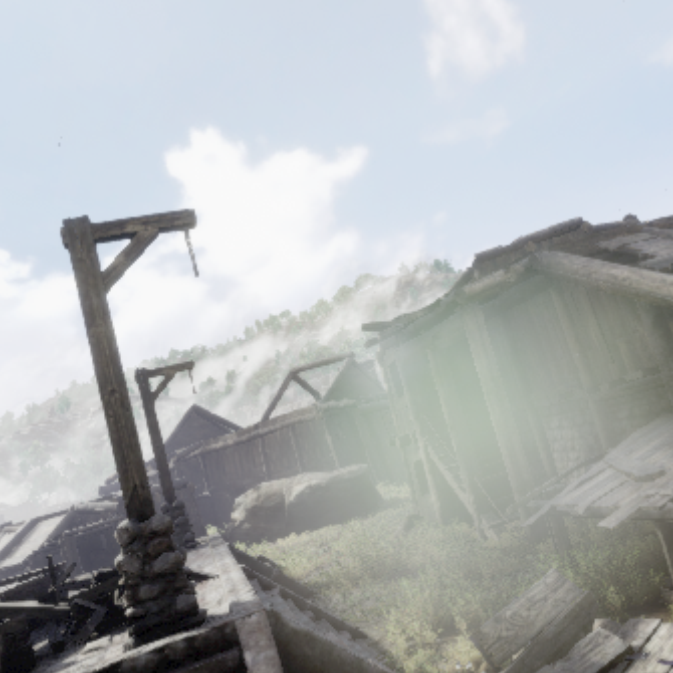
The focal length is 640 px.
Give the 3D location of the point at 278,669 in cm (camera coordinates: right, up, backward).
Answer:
(-51, -299, -578)

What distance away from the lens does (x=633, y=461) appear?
9.18 m

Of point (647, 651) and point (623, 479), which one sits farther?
point (623, 479)

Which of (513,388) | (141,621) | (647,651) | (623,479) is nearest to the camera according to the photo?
(647,651)

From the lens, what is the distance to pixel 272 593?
9454mm

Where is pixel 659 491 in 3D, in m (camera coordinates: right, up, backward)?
(3.99, -1.92, -7.79)

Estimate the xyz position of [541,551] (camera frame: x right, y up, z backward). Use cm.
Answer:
(386, -405, -1195)

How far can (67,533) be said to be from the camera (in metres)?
24.1

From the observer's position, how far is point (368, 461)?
34187 millimetres

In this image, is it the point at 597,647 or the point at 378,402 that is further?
the point at 378,402

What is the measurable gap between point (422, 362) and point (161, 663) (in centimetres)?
1234

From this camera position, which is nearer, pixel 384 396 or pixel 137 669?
pixel 137 669

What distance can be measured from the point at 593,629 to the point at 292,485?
21754mm

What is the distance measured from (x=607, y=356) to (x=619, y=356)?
313 millimetres

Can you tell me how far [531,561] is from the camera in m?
11.6

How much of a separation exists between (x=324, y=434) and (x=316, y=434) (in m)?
0.56

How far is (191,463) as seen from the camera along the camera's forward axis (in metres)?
40.9

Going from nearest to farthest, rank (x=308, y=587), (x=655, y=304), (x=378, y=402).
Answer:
(x=655, y=304)
(x=308, y=587)
(x=378, y=402)

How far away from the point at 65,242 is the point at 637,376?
9327 millimetres

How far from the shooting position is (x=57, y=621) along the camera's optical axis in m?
9.76

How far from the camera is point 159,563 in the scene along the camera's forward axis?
683 centimetres

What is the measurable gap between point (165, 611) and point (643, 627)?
4605 mm

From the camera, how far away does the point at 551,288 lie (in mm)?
13620
